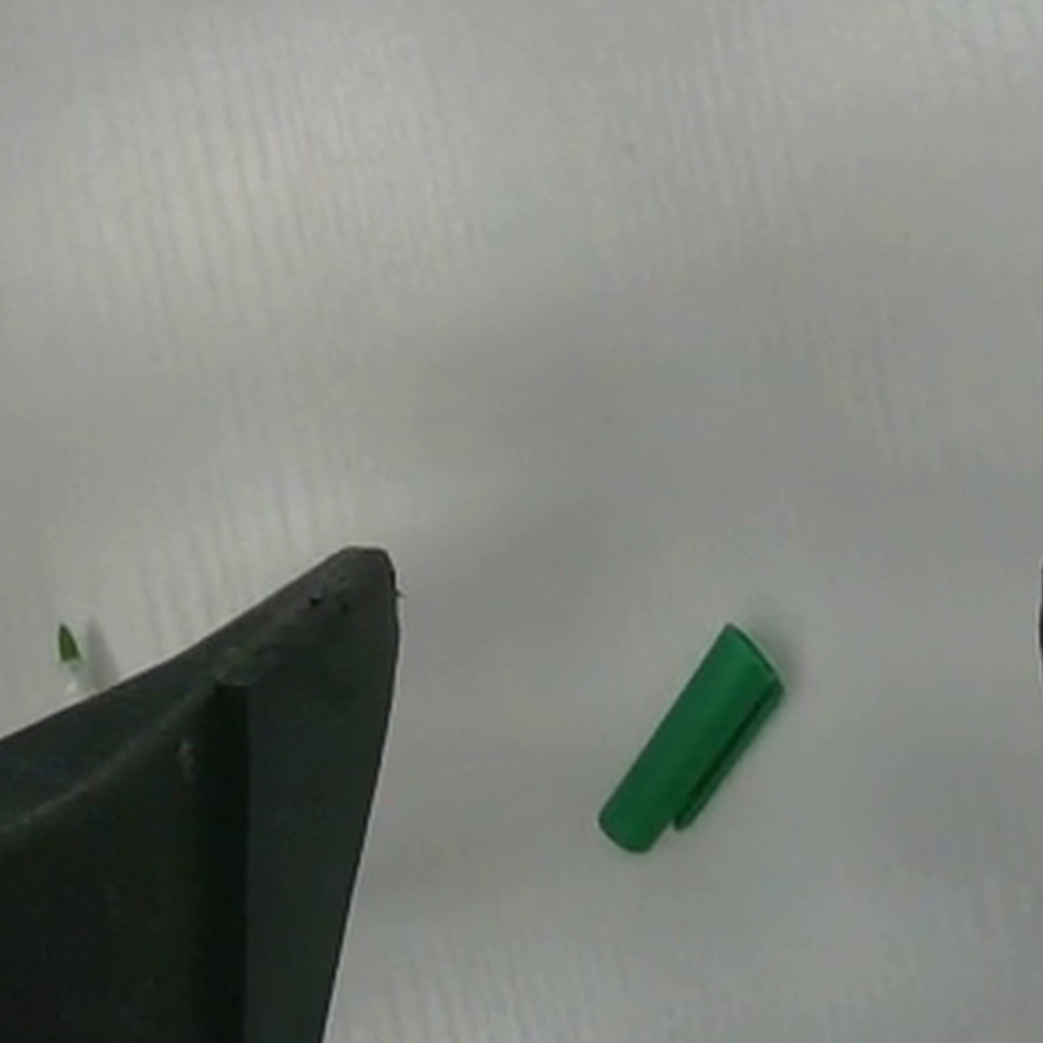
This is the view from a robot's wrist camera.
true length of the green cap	42 mm
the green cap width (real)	15 mm
